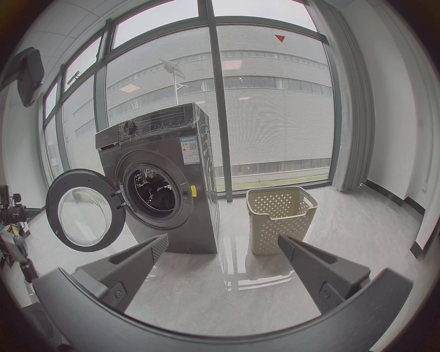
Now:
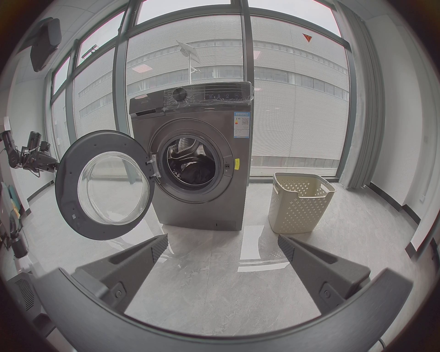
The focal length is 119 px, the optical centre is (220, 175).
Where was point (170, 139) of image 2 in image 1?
[131, 170]
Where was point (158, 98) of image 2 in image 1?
[115, 132]
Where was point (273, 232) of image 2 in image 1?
[252, 253]
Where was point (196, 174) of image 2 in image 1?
[164, 200]
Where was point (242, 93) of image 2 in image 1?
[185, 116]
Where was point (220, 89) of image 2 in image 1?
[163, 117]
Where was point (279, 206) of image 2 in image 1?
[252, 228]
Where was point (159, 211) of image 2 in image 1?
[136, 236]
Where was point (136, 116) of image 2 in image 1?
[101, 151]
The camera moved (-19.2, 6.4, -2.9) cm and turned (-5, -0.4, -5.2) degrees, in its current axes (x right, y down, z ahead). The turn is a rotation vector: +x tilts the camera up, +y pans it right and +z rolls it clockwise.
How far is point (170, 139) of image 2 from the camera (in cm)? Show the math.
Match in image 1: (131, 170)
Lens distortion: too large to triangulate
Depth ≈ 52.2 cm
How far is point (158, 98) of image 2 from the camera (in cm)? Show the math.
Match in image 1: (115, 132)
Lens distortion: too large to triangulate
Depth ≈ 43.6 cm
